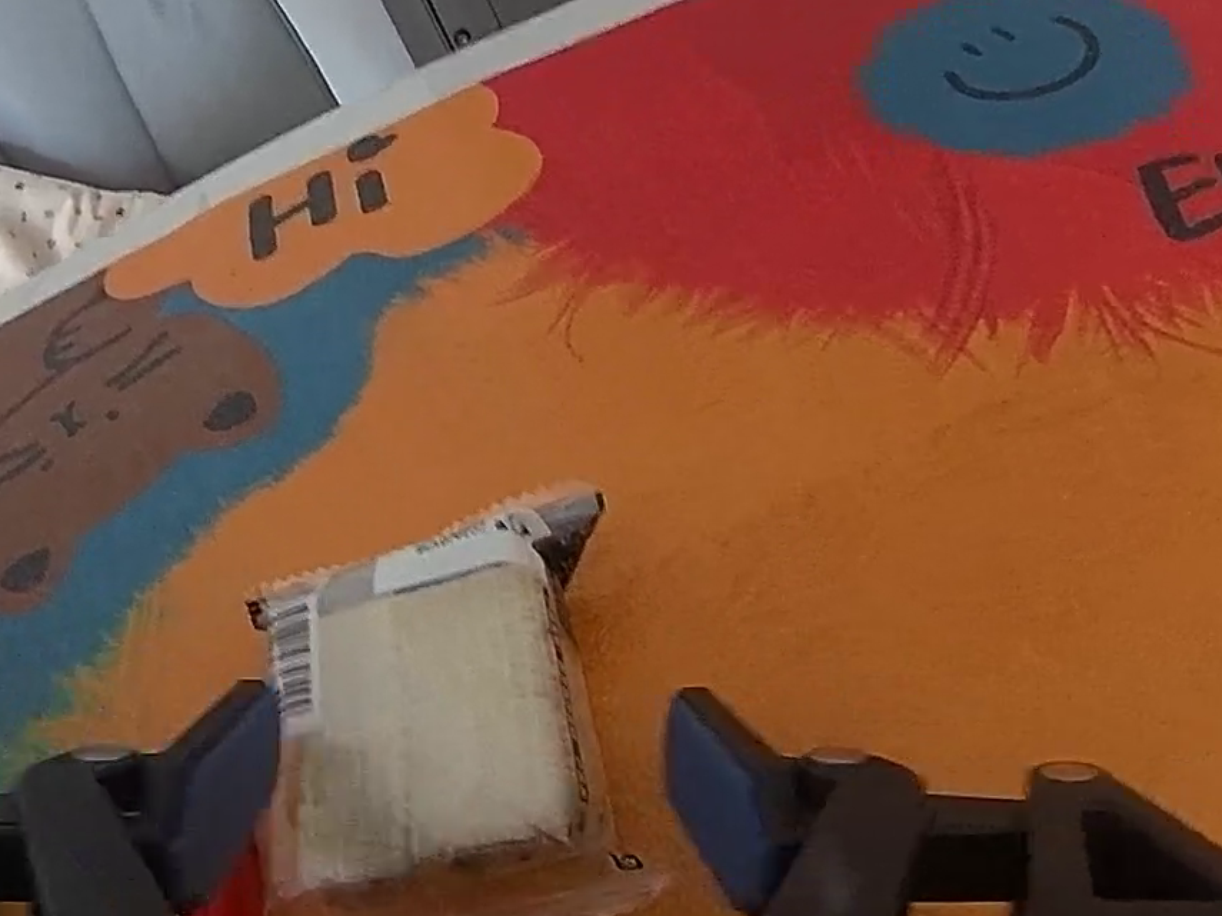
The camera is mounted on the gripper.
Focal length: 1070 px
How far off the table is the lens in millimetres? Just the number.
158
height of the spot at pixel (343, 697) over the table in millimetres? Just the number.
41
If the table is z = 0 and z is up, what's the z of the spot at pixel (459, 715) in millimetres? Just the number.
40
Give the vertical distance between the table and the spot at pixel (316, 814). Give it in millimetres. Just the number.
39
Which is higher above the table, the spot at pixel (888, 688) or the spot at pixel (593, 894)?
spot at pixel (593, 894)
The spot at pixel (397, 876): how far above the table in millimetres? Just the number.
37
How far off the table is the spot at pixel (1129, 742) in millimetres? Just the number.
0
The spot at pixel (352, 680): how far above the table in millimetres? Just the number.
41
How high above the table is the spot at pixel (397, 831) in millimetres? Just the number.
39
